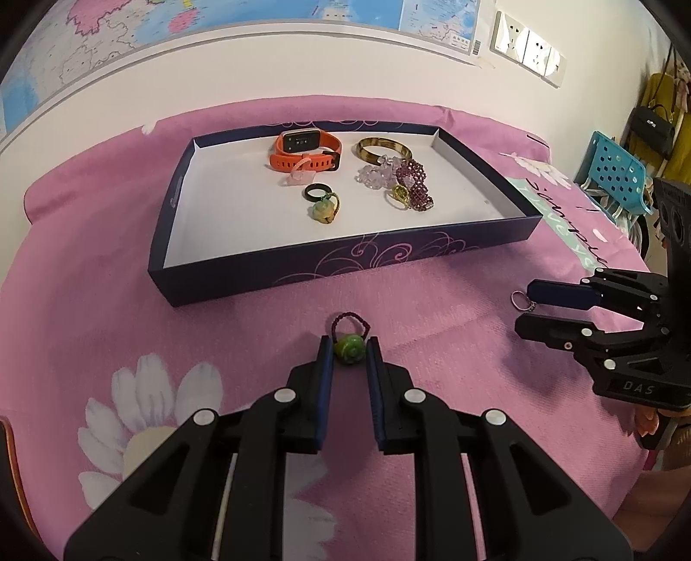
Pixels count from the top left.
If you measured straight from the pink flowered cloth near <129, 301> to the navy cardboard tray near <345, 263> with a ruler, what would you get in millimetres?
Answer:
142
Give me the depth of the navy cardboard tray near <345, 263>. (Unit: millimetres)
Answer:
152
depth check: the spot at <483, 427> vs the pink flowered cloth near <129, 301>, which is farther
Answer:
pink flowered cloth near <129, 301>
